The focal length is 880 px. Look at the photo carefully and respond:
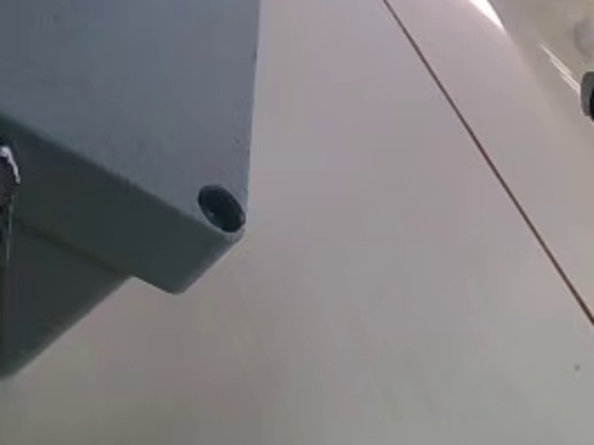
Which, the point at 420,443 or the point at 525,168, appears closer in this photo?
the point at 420,443

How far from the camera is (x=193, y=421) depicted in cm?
16.5

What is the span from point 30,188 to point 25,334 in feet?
0.10

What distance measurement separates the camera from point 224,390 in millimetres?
174

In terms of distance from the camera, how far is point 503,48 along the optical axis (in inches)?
15.27

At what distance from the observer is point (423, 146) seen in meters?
0.29

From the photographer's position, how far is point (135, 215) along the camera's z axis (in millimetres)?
109

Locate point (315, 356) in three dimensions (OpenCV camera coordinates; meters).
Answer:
(0.004, 0.029, 0.198)

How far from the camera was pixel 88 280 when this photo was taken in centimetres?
11.7

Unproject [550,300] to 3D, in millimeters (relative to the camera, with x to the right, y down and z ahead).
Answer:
(78, 23, 285)

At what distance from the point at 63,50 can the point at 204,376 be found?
0.268 feet

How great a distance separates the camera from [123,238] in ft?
0.36

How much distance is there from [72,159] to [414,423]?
0.13 metres

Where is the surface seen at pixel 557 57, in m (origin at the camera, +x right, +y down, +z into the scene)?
(0.125, -0.080, 0.425)

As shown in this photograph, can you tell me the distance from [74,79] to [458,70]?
255mm

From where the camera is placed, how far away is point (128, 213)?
108mm

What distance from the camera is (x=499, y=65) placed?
0.37 meters

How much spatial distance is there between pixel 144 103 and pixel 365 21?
0.21 metres

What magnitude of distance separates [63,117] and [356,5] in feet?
0.75
